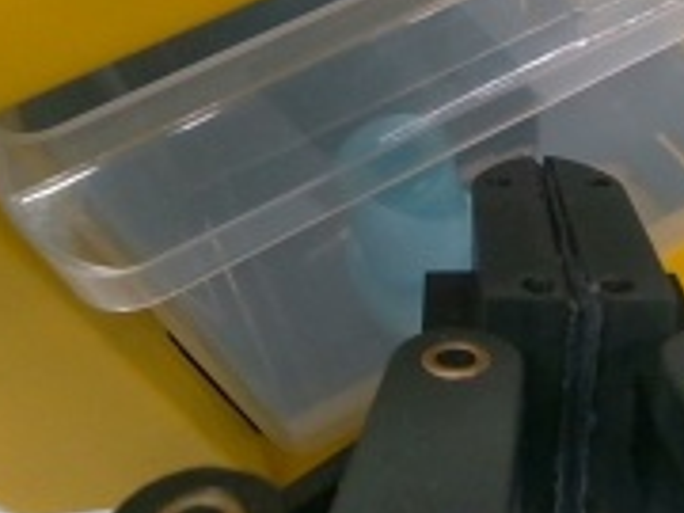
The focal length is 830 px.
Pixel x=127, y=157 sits 7 centimetres from the camera.
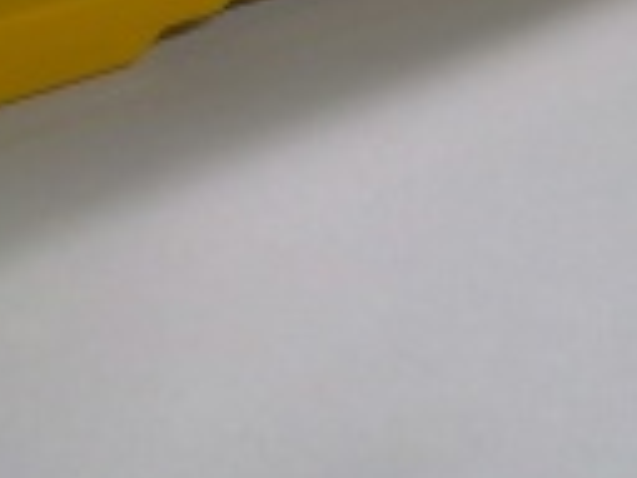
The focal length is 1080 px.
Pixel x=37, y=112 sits 25 centimetres from the camera.
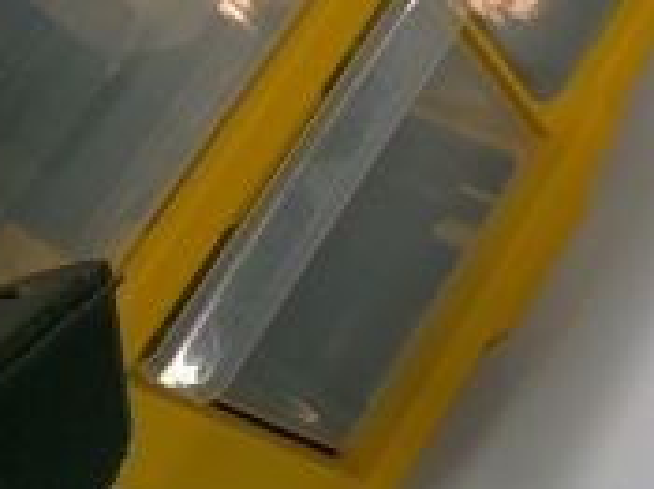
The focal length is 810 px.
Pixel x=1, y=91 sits 16 centimetres from the camera.
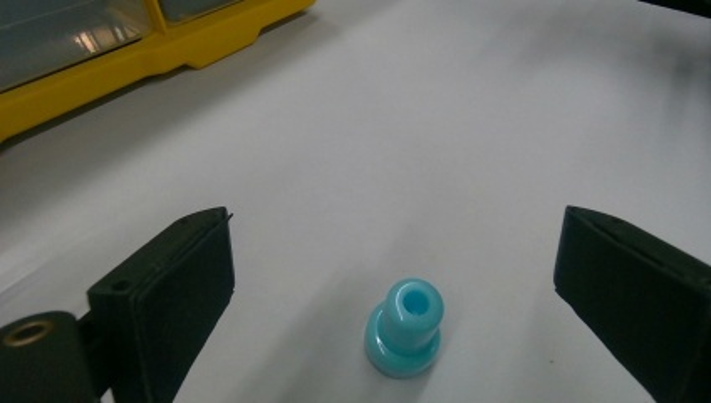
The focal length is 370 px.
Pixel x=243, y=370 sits 13 centimetres from the camera.
